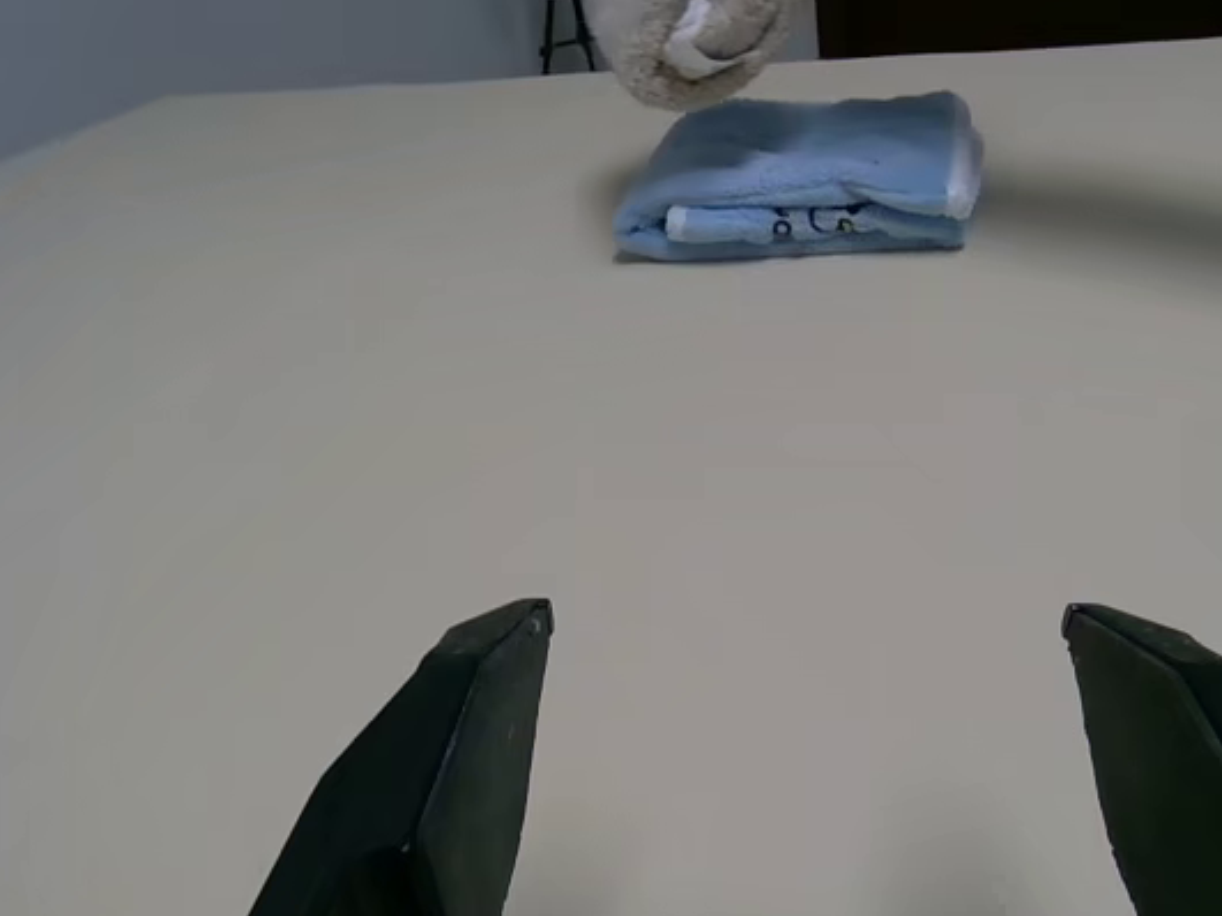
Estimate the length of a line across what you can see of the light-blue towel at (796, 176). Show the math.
Real size ≈ 17.4 cm
Edges: (634, 184), (979, 169)
Size in the image = √((979 - 634)² + (184 - 169)²) = 345 px
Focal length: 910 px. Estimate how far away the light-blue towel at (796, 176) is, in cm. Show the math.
Depth = focal length × real size / size in the image = 910 × 17.4 / 345 = 45.9 cm
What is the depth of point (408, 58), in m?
1.604
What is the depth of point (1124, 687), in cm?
10.0
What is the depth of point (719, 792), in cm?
21.2
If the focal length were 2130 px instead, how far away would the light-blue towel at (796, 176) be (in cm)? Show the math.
Depth = focal length × real size / size in the image = 2130 × 17.4 / 345 = 107.4 cm
